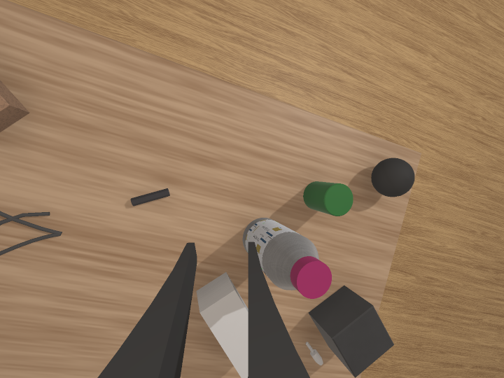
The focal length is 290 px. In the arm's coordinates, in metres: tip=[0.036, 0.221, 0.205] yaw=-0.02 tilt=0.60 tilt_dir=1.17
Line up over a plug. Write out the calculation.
Plug: at (315, 355)
Going straight down, the gripper lands at: (190, 193)
Offset right in the image ~ 0.153 m
Offset up in the image ~ -0.218 m
Image right, in the arm's axes = (cos(yaw), sin(yaw)) = (cos(-0.02), sin(-0.02)) = (1.000, -0.020)
Image up, in the arm's axes = (-sin(yaw), cos(yaw)) = (0.020, 1.000)
Move = offset right * image right + offset up * image up = 0.153 * (1.000, -0.020) + (-0.218) * (0.020, 1.000) = (0.149, -0.221) m
Target = tip + move = (0.036, 0.221) + (0.149, -0.221) = (0.185, 0.000) m
Length of the move = sqrt(0.149**2 + (-0.221)**2) = 0.267 m
Already lined up (within 0.02 m)? 0.267 >= 0.02, so no
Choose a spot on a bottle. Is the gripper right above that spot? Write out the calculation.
Bottle: at (288, 258)
Going straight down, the gripper lands at: (190, 193)
Offset right in the image ~ 0.074 m
Offset up in the image ~ -0.049 m
Image right, in the arm's axes = (cos(yaw), sin(yaw)) = (cos(-0.02), sin(-0.02)) = (1.000, -0.020)
Image up, in the arm's axes = (-sin(yaw), cos(yaw)) = (0.020, 1.000)
Move = offset right * image right + offset up * image up = 0.074 * (1.000, -0.020) + (-0.049) * (0.020, 1.000) = (0.073, -0.050) m
Target = tip + move = (0.036, 0.221) + (0.073, -0.050) = (0.109, 0.171) m
Length of the move = sqrt(0.073**2 + (-0.050)**2) = 0.088 m
Lined up (within 0.02 m)? 0.088 >= 0.02, so no
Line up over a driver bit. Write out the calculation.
Driver bit: at (150, 197)
Going straight down, the gripper lands at: (190, 193)
Offset right in the image ~ -0.043 m
Offset up in the image ~ -0.003 m
Image right, in the arm's axes = (cos(yaw), sin(yaw)) = (cos(-0.02), sin(-0.02)) = (1.000, -0.020)
Image up, in the arm's axes = (-sin(yaw), cos(yaw)) = (0.020, 1.000)
Move = offset right * image right + offset up * image up = -0.043 * (1.000, -0.020) + (-0.003) * (0.020, 1.000) = (-0.043, -0.002) m
Target = tip + move = (0.036, 0.221) + (-0.043, -0.002) = (-0.007, 0.219) m
Length of the move = sqrt((-0.043)**2 + (-0.002)**2) = 0.043 m
Already lined up (within 0.02 m)? 0.043 >= 0.02, so no
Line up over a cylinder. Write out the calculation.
Cylinder: at (328, 197)
Going straight down, the gripper lands at: (190, 193)
Offset right in the image ~ 0.145 m
Offset up in the image ~ -0.006 m
Image right, in the arm's axes = (cos(yaw), sin(yaw)) = (cos(-0.02), sin(-0.02)) = (1.000, -0.020)
Image up, in the arm's axes = (-sin(yaw), cos(yaw)) = (0.020, 1.000)
Move = offset right * image right + offset up * image up = 0.145 * (1.000, -0.020) + (-0.006) * (0.020, 1.000) = (0.145, -0.009) m
Target = tip + move = (0.036, 0.221) + (0.145, -0.009) = (0.181, 0.212) m
Length of the move = sqrt(0.145**2 + (-0.009)**2) = 0.145 m
Already lined up (within 0.02 m)? 0.145 >= 0.02, so no
